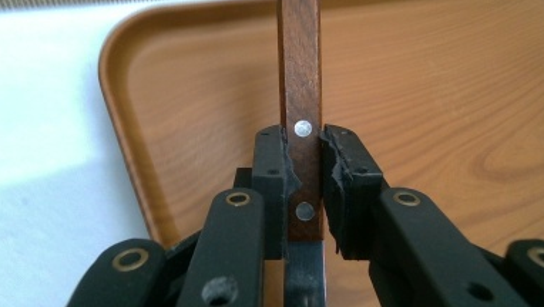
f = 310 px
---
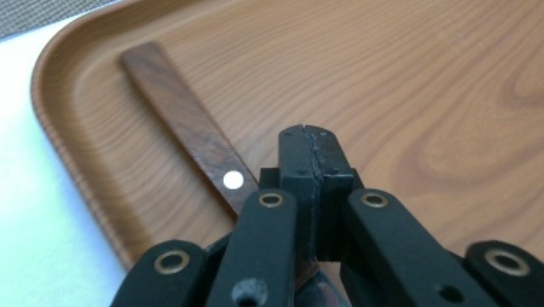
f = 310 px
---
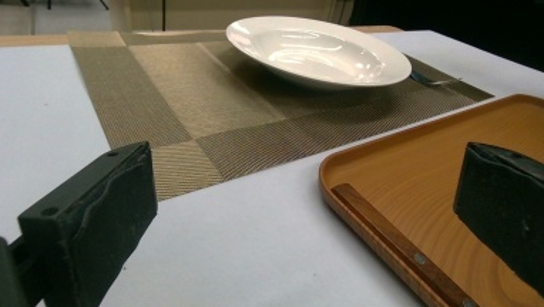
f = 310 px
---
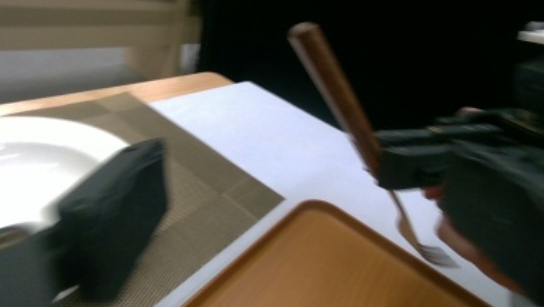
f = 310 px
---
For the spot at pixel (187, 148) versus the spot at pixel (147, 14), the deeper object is the spot at pixel (147, 14).
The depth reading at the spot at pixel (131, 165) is 2.8 in.
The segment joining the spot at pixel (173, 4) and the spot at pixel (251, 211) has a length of 67.9 in.
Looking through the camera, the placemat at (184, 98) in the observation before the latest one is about 11.1 in away.
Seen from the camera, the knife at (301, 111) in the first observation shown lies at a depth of 3.9 in.
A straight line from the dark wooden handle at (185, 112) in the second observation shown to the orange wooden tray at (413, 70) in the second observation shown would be 4.1 in long.
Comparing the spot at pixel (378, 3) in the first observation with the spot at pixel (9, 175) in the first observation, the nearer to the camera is the spot at pixel (9, 175) in the first observation.
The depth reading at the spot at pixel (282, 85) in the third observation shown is 13.2 in.
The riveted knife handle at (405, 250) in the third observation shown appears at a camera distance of 6.4 in.
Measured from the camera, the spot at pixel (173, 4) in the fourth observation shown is 67.1 in away.
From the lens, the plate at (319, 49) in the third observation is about 16.4 in away.
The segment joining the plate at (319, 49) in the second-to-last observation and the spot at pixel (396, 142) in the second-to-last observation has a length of 8.2 in.
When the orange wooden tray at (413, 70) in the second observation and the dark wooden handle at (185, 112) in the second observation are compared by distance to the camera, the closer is the dark wooden handle.
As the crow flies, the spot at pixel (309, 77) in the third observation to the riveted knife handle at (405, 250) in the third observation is 6.5 in.
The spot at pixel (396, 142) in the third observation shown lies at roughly 10.3 in from the camera.
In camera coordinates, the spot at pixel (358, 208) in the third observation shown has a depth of 7.2 in.
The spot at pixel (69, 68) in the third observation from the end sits 4.3 in from the camera.
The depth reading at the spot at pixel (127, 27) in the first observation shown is 4.9 in.
